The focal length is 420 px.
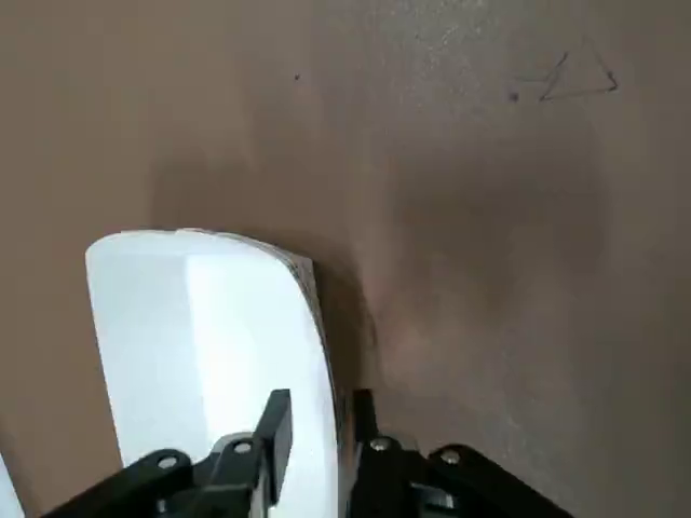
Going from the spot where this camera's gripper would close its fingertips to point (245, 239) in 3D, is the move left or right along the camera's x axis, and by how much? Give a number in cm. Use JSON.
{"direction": "left", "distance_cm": 3.2}

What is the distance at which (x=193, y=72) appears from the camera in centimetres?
18.0

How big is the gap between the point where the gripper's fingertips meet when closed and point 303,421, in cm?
3.2

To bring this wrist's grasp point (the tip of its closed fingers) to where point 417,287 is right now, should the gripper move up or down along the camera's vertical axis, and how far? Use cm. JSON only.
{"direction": "up", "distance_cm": 4.4}

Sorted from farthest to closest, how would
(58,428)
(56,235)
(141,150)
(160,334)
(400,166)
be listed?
1. (58,428)
2. (56,235)
3. (141,150)
4. (160,334)
5. (400,166)

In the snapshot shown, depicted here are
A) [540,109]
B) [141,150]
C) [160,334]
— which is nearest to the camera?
[540,109]

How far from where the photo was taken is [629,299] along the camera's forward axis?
5.54 inches

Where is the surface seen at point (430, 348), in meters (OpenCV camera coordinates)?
(0.034, 0.036, 0.170)

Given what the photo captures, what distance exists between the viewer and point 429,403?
0.176 m

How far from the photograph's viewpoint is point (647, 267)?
0.449ft

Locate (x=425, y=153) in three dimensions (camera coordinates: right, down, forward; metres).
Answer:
(0.029, -0.039, 0.153)

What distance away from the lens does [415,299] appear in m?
0.168

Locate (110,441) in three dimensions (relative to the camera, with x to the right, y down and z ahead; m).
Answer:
(-0.149, 0.114, 0.262)

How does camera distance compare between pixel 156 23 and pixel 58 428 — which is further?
pixel 58 428

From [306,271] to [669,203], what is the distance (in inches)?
4.97

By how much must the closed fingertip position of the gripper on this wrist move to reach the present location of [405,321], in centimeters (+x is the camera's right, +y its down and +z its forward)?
(3.2, -3.0, 1.6)

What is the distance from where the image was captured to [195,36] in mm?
176

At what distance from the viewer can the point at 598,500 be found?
16.0 cm

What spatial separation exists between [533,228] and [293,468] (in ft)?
0.475

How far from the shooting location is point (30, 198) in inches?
9.30

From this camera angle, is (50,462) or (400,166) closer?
(400,166)

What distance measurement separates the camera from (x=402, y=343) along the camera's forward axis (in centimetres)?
17.4

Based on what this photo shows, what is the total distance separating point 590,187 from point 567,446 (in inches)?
3.88

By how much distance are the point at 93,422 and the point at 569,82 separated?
1.021ft

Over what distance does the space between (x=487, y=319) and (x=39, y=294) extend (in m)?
0.259

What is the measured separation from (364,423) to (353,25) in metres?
0.137
